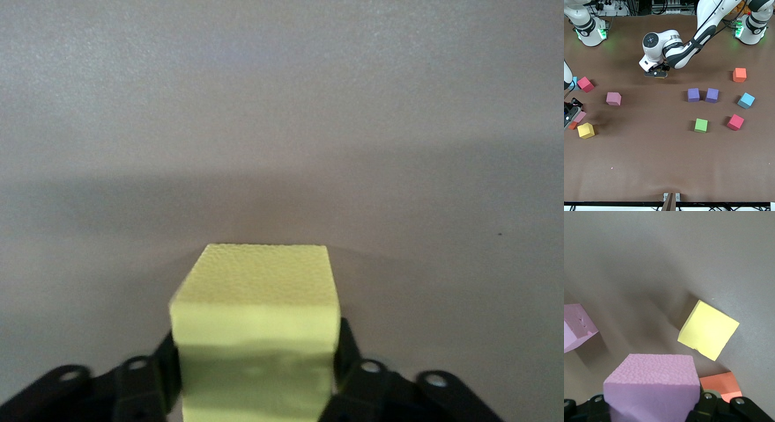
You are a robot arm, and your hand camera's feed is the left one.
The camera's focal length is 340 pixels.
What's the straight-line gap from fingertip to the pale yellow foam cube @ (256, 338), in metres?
0.044
